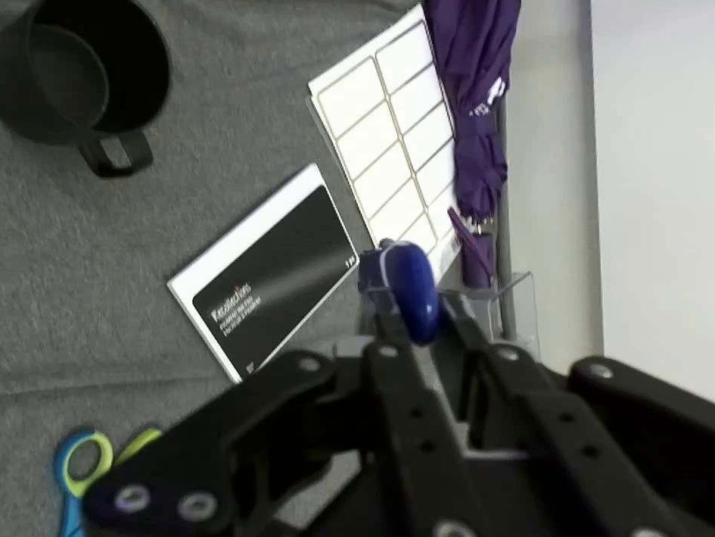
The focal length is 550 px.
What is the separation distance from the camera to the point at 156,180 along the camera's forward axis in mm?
441

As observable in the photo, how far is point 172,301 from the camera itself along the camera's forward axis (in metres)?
0.460

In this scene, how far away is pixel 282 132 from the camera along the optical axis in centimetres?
53.6

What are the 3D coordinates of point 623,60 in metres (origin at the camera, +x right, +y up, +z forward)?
(0.343, 0.269, 0.745)

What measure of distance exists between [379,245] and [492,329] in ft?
0.858

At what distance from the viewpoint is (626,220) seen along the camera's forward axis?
79.3cm

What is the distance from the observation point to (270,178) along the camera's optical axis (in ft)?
1.736

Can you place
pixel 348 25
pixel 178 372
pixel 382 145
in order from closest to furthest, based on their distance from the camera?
pixel 178 372, pixel 348 25, pixel 382 145

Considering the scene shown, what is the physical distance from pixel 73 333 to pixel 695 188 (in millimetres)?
740

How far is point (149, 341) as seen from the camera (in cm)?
44.7

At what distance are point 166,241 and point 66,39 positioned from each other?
0.165 meters

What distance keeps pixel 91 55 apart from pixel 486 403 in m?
0.361

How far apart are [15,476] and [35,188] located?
204mm

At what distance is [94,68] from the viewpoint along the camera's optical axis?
0.368m

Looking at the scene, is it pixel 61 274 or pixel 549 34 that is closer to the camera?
pixel 61 274

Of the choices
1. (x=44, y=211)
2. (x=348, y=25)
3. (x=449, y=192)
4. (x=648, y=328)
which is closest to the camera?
(x=44, y=211)

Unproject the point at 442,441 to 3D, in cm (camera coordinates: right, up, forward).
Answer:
(1.4, -2.8, 9.1)

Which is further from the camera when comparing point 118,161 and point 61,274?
point 61,274

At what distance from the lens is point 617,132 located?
0.770 m

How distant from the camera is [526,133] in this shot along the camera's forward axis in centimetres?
83.8

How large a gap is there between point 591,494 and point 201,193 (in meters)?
0.439

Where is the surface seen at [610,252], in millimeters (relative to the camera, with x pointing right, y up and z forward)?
(357, 23, 815)

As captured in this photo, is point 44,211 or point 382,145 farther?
point 382,145
